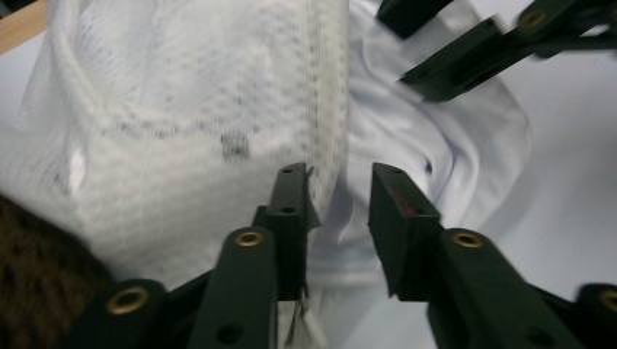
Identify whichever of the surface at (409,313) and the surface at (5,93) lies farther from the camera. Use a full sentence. Looking at the surface at (409,313) and the surface at (5,93), the one further back is the surface at (5,93).
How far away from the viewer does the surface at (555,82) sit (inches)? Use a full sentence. From the viewpoint of this photo, the surface at (555,82) is 9.7 inches away.
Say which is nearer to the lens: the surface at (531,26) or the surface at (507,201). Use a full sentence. Of the surface at (531,26) and the surface at (507,201), the lower depth value goes to the surface at (531,26).
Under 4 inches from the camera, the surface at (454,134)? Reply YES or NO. NO
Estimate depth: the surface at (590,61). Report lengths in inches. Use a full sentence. Measured from the camera, the surface at (590,61) is 10.0 inches away.
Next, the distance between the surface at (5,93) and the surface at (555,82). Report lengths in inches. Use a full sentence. A straight line from the surface at (5,93) to the surface at (555,82) would be 17.6 inches long.
